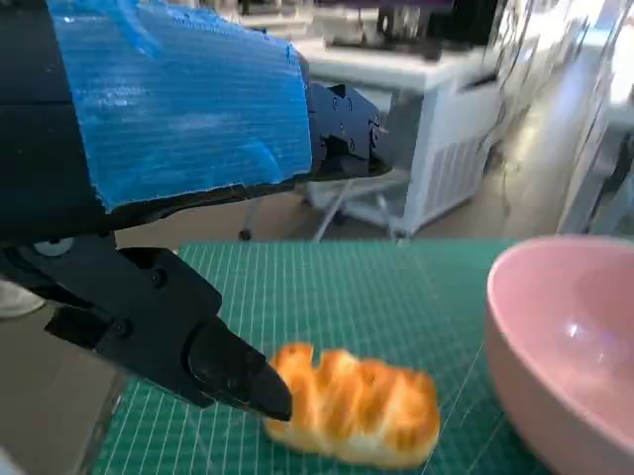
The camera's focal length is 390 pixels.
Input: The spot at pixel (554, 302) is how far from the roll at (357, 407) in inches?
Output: Looks like 6.9 inches.
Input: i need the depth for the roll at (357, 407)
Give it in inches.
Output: It's roughly 8.7 inches from the lens.
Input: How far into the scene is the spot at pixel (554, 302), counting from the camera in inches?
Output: Depth: 11.3 inches.
